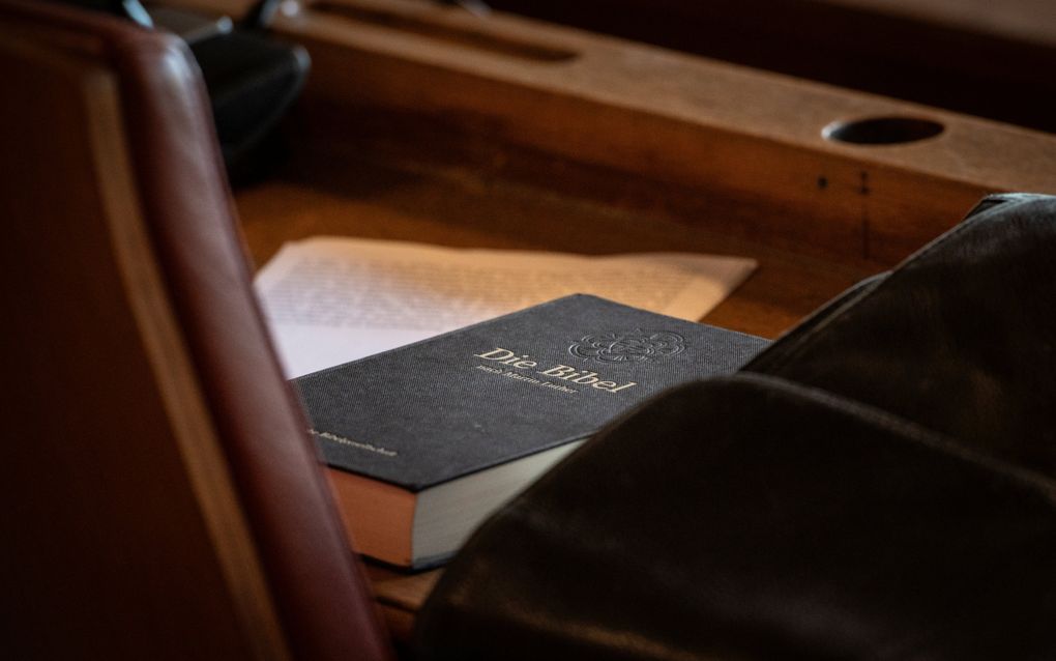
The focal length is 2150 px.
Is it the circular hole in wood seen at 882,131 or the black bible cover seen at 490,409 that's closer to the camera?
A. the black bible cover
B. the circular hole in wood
A.
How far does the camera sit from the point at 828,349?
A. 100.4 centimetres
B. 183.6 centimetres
A.
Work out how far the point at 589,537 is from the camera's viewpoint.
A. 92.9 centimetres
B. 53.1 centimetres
A.
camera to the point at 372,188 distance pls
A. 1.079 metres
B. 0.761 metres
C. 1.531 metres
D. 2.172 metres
C.
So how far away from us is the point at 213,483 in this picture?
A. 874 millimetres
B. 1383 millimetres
A.
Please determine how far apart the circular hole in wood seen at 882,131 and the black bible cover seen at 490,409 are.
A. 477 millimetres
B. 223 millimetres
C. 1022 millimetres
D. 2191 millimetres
A.
